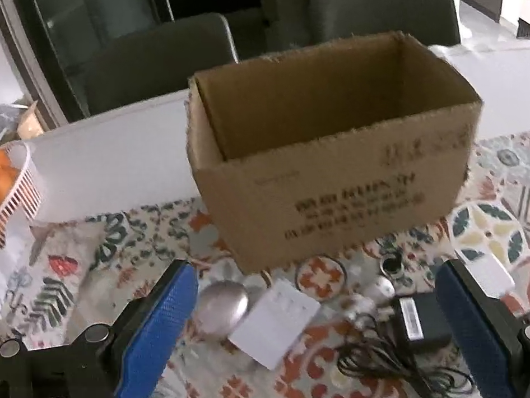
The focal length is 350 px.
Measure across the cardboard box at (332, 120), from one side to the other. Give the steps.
True size ≈ 20.0 cm
Opposite edges: (314, 46), (362, 241)
Apparent size = √((362 - 314)² + (241 - 46)²) = 201 px
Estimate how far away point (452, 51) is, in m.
0.631
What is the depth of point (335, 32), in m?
0.777
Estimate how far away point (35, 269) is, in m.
0.271
